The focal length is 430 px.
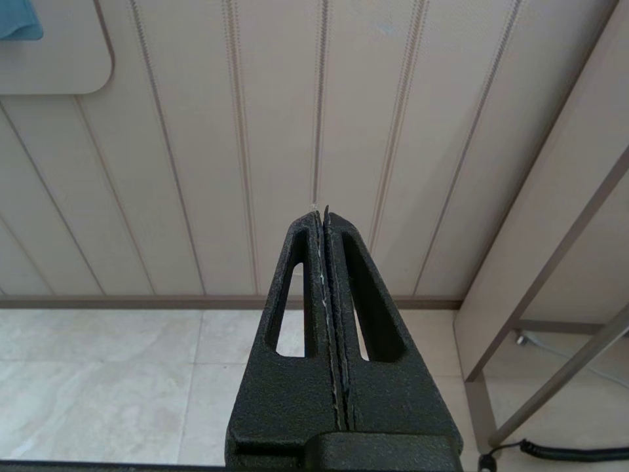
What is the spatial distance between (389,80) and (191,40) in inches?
10.68

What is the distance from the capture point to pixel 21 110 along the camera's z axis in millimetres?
608

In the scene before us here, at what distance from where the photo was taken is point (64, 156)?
668 mm

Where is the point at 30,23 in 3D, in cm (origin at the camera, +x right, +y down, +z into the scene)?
(-35.1, -26.3, 50.8)

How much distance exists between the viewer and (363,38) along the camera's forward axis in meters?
0.56

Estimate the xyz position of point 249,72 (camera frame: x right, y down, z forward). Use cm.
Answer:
(-8.9, -22.3, 58.5)

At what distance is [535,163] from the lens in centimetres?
68.3

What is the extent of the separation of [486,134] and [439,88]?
0.12 metres

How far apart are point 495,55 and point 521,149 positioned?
17.5 cm

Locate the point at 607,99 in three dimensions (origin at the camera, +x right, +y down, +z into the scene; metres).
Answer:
(0.340, -0.158, 0.524)

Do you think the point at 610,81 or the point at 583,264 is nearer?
the point at 610,81

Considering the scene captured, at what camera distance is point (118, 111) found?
2.025 feet

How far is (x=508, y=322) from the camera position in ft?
2.42

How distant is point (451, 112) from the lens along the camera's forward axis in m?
0.65

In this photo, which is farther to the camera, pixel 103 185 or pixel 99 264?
pixel 99 264

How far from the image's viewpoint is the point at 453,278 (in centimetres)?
93.8

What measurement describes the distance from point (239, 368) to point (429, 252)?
18.29 inches

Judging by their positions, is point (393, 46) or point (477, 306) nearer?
point (393, 46)

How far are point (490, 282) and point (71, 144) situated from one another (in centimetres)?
76.0

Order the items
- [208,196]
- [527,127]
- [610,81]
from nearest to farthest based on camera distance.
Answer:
1. [610,81]
2. [527,127]
3. [208,196]

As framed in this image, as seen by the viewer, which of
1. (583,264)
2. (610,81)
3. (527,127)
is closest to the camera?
(610,81)

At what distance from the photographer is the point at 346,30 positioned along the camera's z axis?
21.77 inches

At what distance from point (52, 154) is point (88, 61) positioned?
0.646 feet
